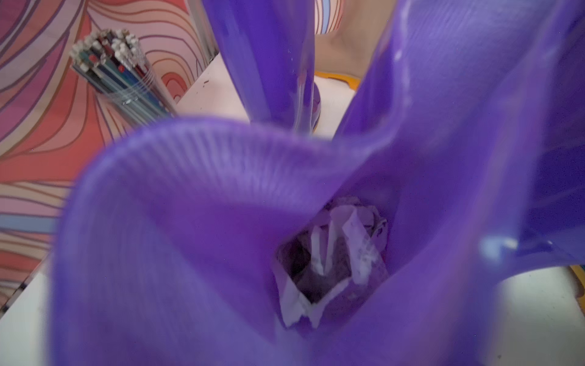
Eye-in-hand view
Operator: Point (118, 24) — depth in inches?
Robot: Around 15.8 in.
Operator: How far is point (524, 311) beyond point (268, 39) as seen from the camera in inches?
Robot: Around 3.1 in.
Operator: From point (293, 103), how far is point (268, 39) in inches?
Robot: Around 2.6 in.
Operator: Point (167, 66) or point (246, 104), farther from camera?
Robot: Point (167, 66).
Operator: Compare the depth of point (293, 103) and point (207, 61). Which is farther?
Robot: Point (207, 61).
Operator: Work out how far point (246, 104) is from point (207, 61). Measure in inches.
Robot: Around 22.1 in.
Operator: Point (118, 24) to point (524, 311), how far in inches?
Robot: Around 29.5 in.
